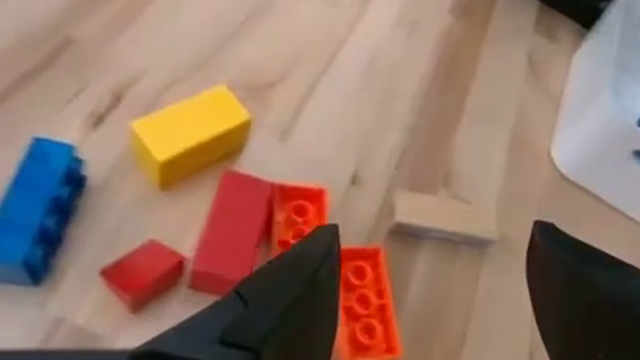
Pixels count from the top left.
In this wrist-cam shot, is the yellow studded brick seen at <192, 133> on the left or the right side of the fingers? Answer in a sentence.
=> With the gripper as reference, the yellow studded brick seen at <192, 133> sits to the left.
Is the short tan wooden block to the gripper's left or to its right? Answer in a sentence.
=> The lateral correction needed for the short tan wooden block is to the right.
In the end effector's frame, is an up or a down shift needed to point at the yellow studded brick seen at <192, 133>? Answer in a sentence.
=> To aim directly at the yellow studded brick seen at <192, 133>, the end effector must shift, in its own frame, down.
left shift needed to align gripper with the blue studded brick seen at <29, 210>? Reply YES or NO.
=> YES.
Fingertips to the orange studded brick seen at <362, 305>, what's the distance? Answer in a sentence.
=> Measured from the fingertips, the orange studded brick seen at <362, 305> is 0.187m away.
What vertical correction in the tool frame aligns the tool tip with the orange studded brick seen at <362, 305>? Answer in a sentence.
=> The up/down move of the end effector in its own frame that lines it up with the orange studded brick seen at <362, 305> is 0.117m down.
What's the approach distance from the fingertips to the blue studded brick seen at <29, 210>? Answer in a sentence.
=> The approach-axis offset between the TCP and the blue studded brick seen at <29, 210> is 0.112m.
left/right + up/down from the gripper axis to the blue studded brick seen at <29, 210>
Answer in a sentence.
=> Aligning the claw with the blue studded brick seen at <29, 210> in the gripper's frame takes 0.172m left and 0.045m down.
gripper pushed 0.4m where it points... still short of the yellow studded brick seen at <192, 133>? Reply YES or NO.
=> NO.
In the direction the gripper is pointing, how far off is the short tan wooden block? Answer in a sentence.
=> Measured along the approach axis, the fingertips are short of the short tan wooden block by 0.208m.
